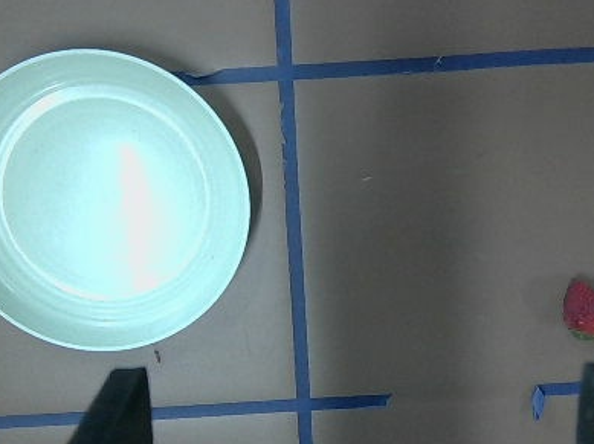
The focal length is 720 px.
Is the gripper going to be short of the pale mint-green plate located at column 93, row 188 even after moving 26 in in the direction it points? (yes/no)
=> No
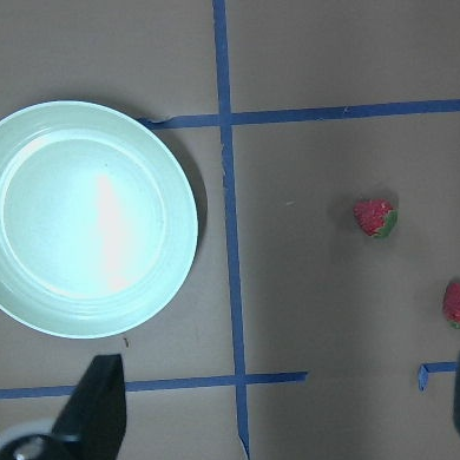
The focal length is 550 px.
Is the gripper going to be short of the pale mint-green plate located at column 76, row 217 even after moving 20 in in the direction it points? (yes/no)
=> No
